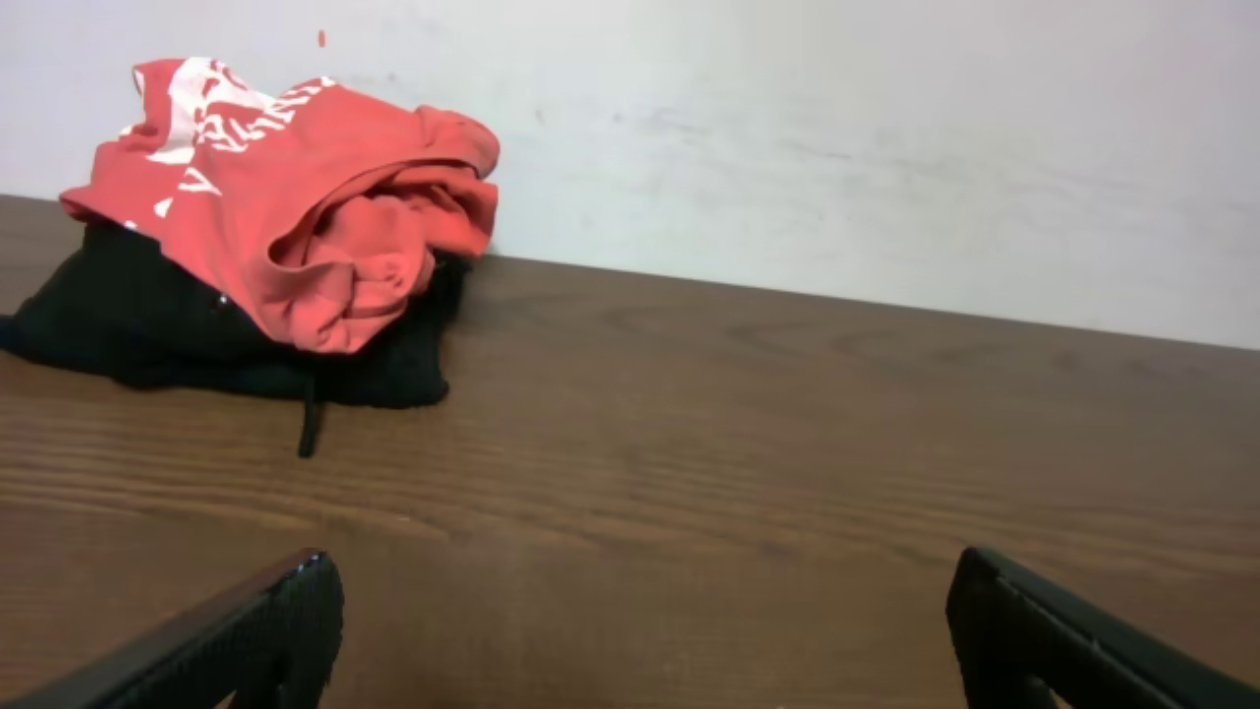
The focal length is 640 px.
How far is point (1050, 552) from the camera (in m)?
0.378
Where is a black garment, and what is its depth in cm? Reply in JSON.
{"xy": [125, 322], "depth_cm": 33.3}
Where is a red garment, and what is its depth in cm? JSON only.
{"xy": [300, 190], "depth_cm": 32.7}
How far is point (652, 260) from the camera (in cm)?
62.9
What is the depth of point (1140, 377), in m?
0.622
